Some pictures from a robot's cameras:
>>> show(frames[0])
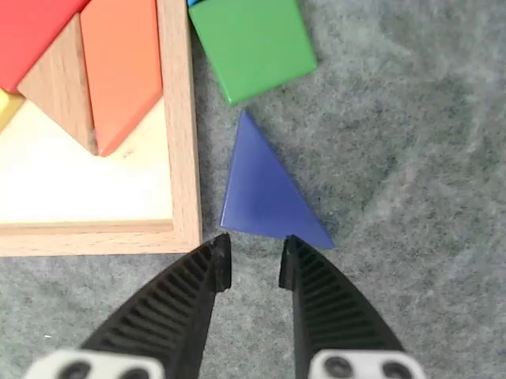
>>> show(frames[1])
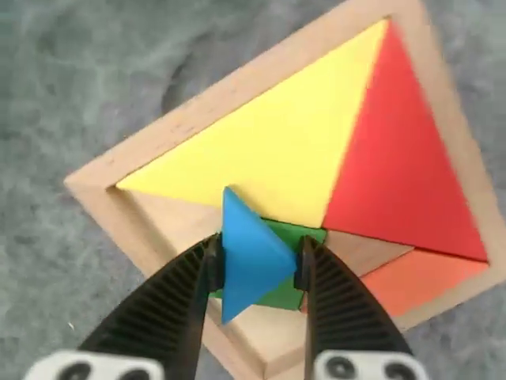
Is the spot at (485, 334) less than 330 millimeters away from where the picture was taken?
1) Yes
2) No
1) Yes

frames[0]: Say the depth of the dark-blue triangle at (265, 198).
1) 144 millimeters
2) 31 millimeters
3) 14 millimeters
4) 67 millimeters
1) 144 millimeters

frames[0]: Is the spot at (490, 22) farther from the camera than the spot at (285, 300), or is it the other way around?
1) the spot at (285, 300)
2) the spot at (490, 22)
1) the spot at (285, 300)

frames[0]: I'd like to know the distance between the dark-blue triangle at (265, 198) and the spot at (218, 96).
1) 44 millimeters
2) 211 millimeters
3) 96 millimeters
1) 44 millimeters

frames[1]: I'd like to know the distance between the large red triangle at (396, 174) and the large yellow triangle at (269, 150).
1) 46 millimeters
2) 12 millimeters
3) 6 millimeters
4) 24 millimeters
1) 46 millimeters

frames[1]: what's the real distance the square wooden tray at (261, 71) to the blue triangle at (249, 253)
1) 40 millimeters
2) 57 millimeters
2) 57 millimeters

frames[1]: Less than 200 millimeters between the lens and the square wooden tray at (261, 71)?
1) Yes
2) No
1) Yes

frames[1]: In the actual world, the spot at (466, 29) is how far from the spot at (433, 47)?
19 millimeters

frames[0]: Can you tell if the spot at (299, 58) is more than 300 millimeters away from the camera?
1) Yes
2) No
2) No

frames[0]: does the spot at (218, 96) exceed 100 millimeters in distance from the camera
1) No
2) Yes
2) Yes

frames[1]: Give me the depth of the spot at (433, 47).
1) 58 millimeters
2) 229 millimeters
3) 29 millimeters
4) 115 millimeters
4) 115 millimeters

